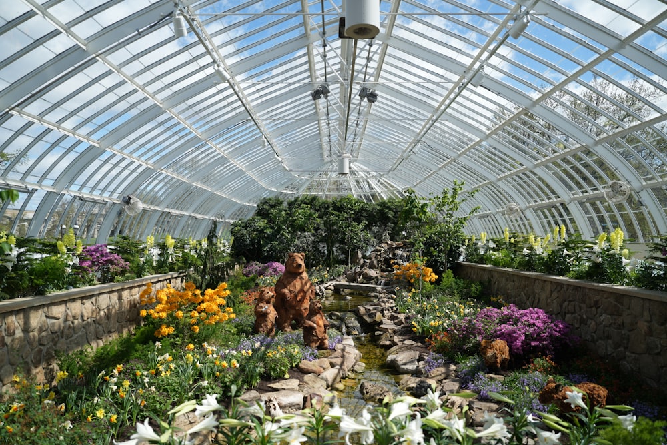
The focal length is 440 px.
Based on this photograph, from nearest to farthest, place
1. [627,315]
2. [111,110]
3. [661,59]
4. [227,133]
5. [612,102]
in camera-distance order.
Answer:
[627,315] → [661,59] → [612,102] → [111,110] → [227,133]

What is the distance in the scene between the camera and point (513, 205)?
1714 centimetres

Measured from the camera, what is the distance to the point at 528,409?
482 centimetres

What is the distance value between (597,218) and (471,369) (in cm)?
1293

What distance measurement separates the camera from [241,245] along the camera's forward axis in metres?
17.4

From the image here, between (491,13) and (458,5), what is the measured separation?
1.15m

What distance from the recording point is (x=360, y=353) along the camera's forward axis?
8.22 metres

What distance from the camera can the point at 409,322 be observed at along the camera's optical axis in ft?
32.5

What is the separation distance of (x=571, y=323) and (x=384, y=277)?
929 centimetres

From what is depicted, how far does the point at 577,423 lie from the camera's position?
87.6 inches

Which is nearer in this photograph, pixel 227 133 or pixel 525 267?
pixel 525 267

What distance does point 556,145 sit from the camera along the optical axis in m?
14.5

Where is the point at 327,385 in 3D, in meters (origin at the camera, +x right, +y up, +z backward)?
(-0.09, -2.35, -6.35)

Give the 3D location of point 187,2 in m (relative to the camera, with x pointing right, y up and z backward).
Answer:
(-2.93, 4.41, -8.84)

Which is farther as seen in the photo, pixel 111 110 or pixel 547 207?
pixel 547 207

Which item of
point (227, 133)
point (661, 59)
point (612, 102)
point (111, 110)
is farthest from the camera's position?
point (227, 133)

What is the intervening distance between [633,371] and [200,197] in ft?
71.9

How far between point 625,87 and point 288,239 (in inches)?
464

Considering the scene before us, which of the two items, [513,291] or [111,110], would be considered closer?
[513,291]

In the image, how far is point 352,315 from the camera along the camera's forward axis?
11.2 meters

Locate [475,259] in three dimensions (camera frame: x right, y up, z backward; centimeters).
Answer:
(409, -106, -1273)

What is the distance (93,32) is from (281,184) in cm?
2327

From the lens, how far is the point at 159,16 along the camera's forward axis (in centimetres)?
888
